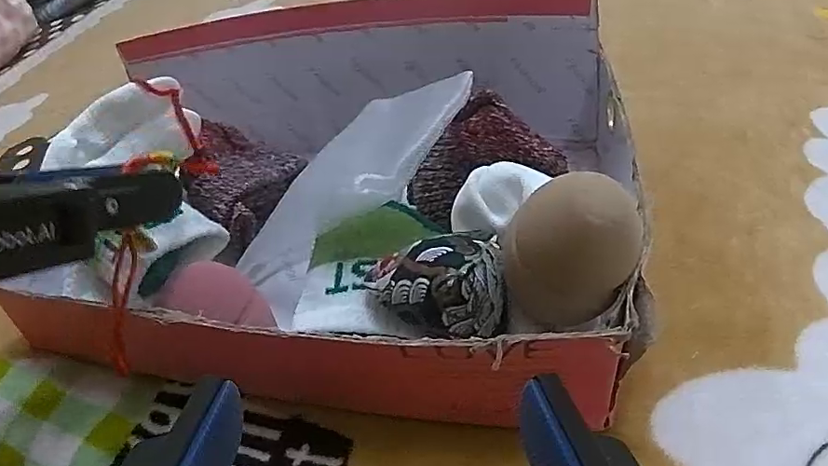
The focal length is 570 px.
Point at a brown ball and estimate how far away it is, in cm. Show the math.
Location: (571, 244)
Edge pixels: (517, 210), (621, 286)
Size in the image = √((621 - 517)² + (286 - 210)²) = 129 px
Actual size ≈ 3.6 cm
Depth = focal length · actual size / size in the image = 570 · 3.6 / 129 = 15.9 cm
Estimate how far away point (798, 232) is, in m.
0.211
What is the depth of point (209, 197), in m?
0.256
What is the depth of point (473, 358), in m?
0.155
